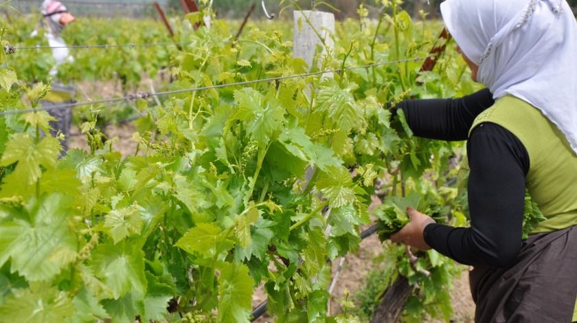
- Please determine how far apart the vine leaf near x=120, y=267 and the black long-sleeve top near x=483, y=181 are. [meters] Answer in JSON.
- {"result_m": 0.87}
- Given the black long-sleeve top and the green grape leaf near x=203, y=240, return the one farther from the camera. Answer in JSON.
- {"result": "black long-sleeve top"}
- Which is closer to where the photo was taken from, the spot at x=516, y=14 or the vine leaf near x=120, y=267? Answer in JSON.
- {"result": "vine leaf near x=120, y=267"}
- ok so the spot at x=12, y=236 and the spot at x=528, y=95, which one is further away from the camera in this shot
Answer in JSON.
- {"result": "spot at x=528, y=95"}
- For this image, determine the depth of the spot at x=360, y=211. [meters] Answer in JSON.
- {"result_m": 1.93}
